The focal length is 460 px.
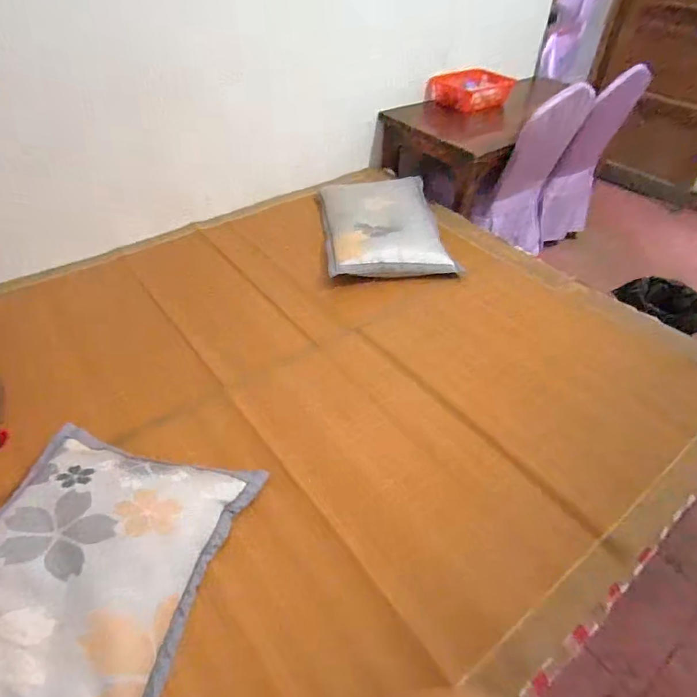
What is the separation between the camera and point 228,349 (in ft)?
4.691

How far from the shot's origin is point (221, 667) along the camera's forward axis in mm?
797

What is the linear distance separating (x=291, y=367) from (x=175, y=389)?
0.341 m

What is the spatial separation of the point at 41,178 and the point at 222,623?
5.079 feet

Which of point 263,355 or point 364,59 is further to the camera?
point 364,59

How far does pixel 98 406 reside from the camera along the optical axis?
1.230 m

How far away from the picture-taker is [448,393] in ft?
4.245

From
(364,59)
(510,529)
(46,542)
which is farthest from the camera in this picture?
(364,59)

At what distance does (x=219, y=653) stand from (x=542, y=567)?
67.1 cm

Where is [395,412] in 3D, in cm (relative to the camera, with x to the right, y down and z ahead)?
(13.0, 17.6, 127.5)

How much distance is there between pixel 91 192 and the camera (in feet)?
6.061

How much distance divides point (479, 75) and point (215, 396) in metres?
1.886

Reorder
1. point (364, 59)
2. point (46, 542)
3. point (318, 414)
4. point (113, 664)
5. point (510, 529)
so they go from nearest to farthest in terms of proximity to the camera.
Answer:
point (113, 664) < point (46, 542) < point (510, 529) < point (318, 414) < point (364, 59)

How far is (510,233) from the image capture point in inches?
90.39

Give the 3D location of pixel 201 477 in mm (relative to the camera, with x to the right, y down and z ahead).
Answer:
(-314, 275, 984)

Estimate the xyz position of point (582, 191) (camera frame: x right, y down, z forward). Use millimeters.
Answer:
(1253, -841, 2461)

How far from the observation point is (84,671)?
0.721 metres

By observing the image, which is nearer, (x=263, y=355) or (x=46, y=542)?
(x=46, y=542)

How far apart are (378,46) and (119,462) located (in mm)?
2105

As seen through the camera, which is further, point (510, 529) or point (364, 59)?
point (364, 59)

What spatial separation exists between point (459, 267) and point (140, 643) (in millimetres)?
1376

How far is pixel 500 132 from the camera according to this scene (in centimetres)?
221.8

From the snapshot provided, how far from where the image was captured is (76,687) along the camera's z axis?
0.703 metres
